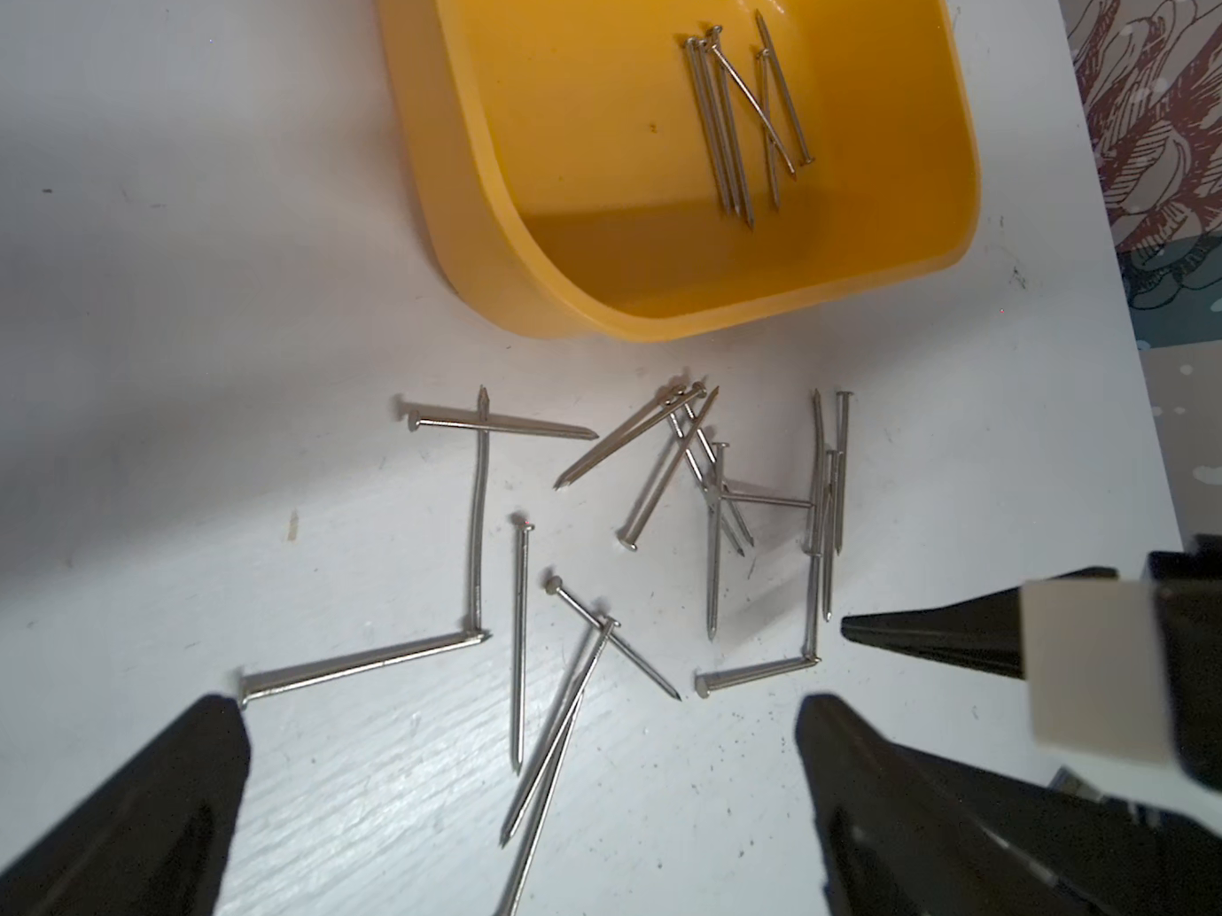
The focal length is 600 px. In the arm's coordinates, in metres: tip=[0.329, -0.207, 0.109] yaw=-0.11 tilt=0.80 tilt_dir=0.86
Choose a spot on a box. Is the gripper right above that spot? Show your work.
Box: at (487, 140)
Going straight down, the gripper lands at: (365, 615)
Offset right in the image ≈ 0.006 m
Offset up in the image ≈ 0.108 m
Image right, in the arm's axes = (cos(yaw), sin(yaw)) = (cos(-0.11), sin(-0.11)) = (0.994, -0.110)
Image up, in the arm's axes = (-sin(yaw), cos(yaw)) = (0.110, 0.994)
Move = offset right * image right + offset up * image up = 0.006 * (0.994, -0.110) + 0.108 * (0.110, 0.994) = (0.018, 0.107) m
Goal = tip + move = (0.329, -0.207) + (0.018, 0.107) = (0.347, -0.100) m
Length of the move = sqrt(0.018^2 + 0.107^2) = 0.109 m
Lined up (within 0.02 m)? 0.109 >= 0.02, so no
